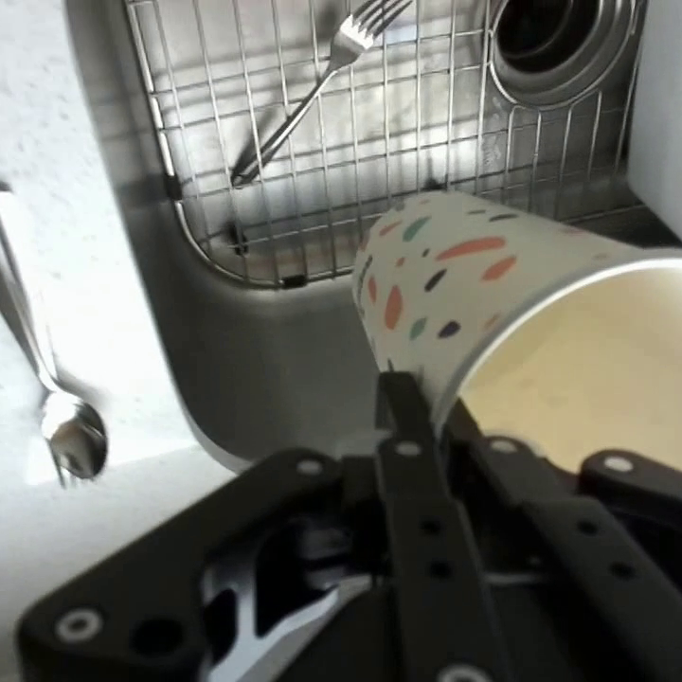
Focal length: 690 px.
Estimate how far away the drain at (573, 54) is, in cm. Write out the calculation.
Actual span ≈ 12.5 cm
Edge pixels: (488, 54), (632, 54)
Apparent span = 632 − 488 = 144 px
Depth = focal length × actual span ÷ apparent span = 690 × 12.5 ÷ 144 = 59.9 cm
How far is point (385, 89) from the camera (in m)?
0.56
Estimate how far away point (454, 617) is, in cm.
7.8
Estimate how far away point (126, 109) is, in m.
0.45
